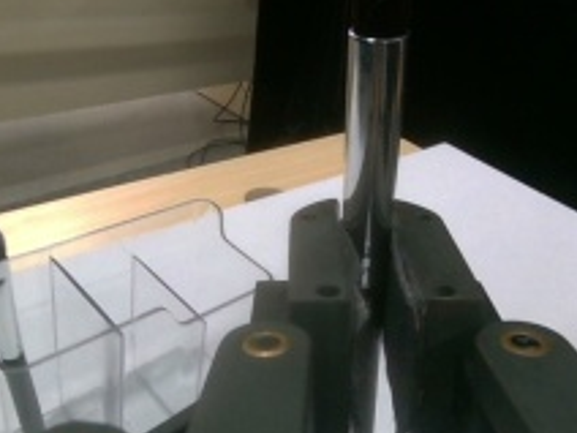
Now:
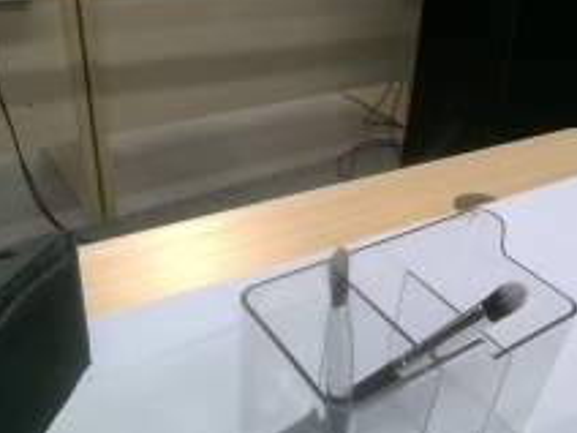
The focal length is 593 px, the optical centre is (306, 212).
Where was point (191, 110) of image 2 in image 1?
[25, 108]
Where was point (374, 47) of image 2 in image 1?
[219, 47]
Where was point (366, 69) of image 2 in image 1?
[212, 68]
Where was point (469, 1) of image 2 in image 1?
[302, 6]
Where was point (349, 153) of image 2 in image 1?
[200, 151]
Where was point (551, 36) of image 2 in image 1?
hidden
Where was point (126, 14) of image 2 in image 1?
out of view
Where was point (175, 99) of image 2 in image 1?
[6, 96]
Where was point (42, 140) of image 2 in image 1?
out of view
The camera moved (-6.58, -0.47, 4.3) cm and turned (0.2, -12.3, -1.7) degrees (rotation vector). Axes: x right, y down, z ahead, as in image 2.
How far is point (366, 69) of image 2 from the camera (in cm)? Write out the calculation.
Same point in image 1: (212, 68)
Lens distortion: small
Without the rotation = (212, 68) rotated by (-0.2, 12.3, 1.7) degrees = (344, 71)
Parallax in x = 344 - 366 = -22 px
Pixels from centre = 344 - 306 = 38 px
Depth = (focal length * move right - pixels from centre * move ahead) / parallax = (593 * (-6.58) - 38 * 4.3) / (-22) = (-3901.94 - 163.4) / (-22) = -4065.34 / (-22) = 184.8 cm
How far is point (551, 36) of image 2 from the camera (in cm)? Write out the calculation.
Same point in image 1: hidden, so can't triangulate
Estimated depth ≈ 133.4 cm
